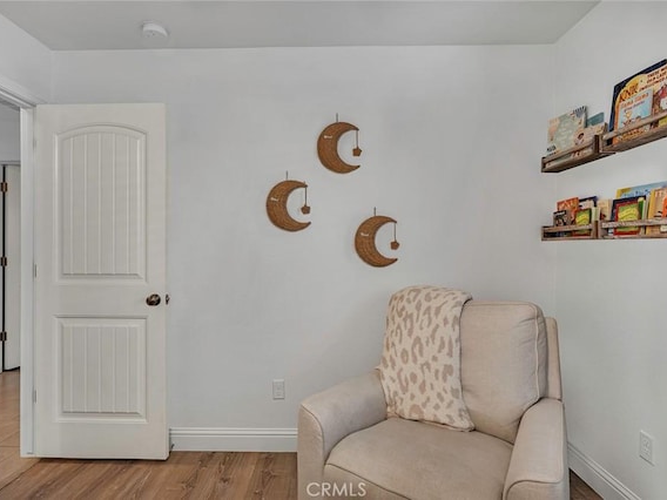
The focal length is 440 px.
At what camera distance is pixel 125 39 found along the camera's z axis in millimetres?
2463

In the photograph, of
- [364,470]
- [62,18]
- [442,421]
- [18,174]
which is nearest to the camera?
[364,470]

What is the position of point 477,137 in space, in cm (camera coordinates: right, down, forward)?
(85, -66, 261)

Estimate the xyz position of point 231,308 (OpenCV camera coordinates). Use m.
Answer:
(-0.61, 0.35, 2.61)

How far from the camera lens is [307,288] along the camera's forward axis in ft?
8.58

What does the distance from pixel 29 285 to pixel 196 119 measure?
54.6 inches

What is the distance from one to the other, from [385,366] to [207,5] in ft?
6.48

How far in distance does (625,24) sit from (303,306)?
6.93ft

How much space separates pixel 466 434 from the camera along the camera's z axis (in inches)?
71.2

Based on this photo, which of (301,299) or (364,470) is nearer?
(364,470)

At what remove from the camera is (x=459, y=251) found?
2619mm

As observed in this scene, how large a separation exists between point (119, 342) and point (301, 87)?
1.82m

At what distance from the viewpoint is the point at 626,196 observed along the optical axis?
1951 mm

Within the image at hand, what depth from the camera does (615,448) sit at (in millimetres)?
2062

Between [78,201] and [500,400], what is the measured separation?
2.42 m

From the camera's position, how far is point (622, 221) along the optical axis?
1.95 meters

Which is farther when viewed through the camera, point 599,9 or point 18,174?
point 18,174

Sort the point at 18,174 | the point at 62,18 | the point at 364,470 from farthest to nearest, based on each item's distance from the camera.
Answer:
the point at 18,174
the point at 62,18
the point at 364,470

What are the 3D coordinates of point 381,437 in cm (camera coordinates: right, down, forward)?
(19, 75, 176)

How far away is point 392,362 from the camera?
2.09 m

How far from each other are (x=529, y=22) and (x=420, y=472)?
2.27m

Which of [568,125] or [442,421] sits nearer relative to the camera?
[442,421]

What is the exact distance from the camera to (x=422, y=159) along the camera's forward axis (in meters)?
2.61
